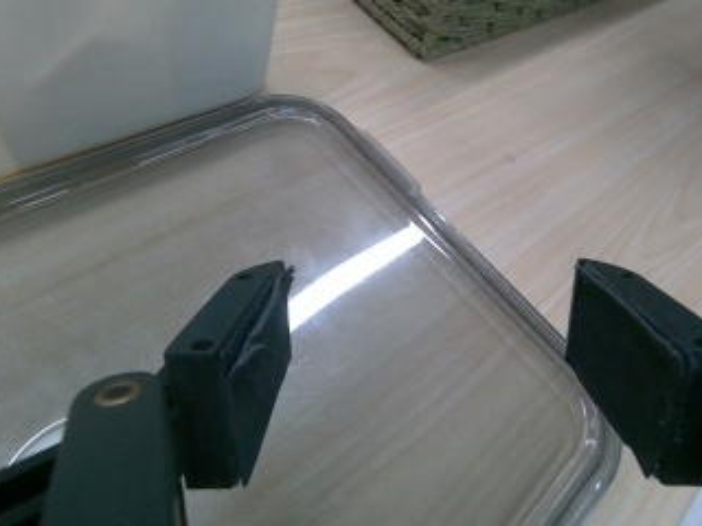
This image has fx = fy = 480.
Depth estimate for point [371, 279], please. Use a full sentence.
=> Looking through the camera, point [371, 279] is about 18.3 cm away.
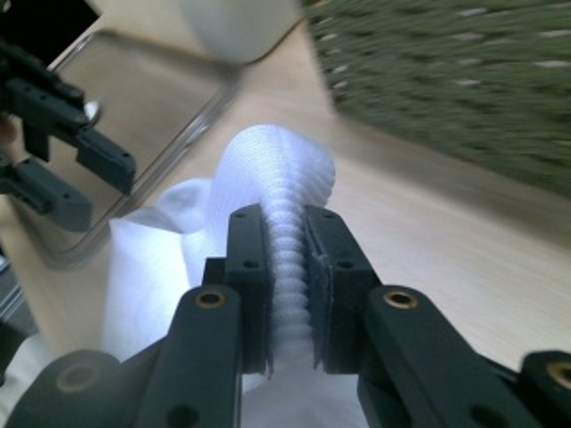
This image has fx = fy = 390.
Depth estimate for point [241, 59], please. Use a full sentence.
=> Looking through the camera, point [241, 59] is about 30.0 cm away.
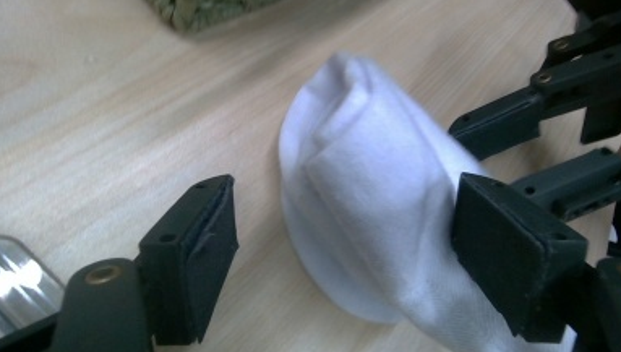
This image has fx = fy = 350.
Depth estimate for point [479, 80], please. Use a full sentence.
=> Looking through the camera, point [479, 80] is about 21.4 cm away.
